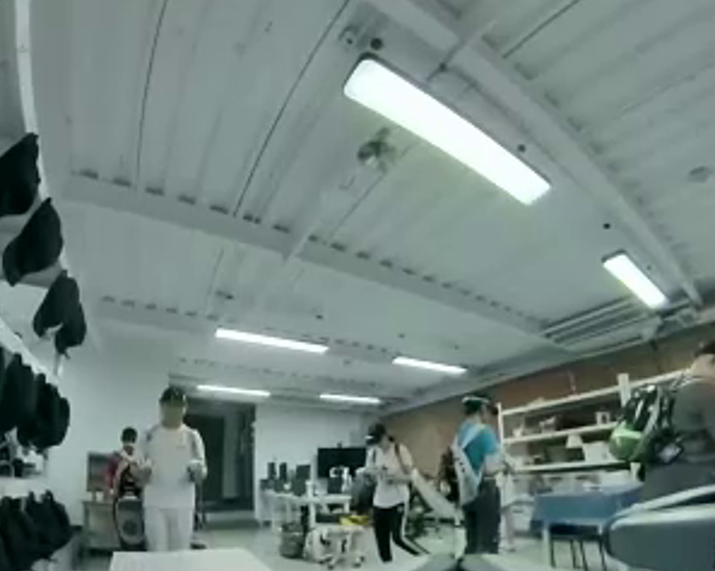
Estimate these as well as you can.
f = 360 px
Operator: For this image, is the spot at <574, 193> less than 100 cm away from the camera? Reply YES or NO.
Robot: NO
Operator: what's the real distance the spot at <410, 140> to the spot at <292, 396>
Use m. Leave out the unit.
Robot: 4.131
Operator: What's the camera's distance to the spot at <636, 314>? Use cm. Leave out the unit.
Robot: 334.5
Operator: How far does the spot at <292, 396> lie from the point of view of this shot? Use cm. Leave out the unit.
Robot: 525.8
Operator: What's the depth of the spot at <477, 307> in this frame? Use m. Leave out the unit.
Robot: 3.788
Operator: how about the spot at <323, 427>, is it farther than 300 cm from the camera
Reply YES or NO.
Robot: YES
